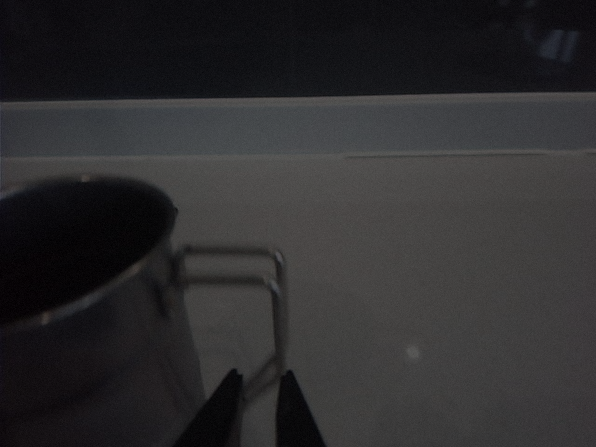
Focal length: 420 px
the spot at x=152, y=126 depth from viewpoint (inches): 16.2
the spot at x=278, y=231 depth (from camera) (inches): 12.1
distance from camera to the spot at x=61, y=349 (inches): 3.5
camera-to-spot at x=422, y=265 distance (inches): 10.5
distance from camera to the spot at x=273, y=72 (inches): 15.9
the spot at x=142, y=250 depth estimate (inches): 5.6
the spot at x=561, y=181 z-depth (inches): 14.3
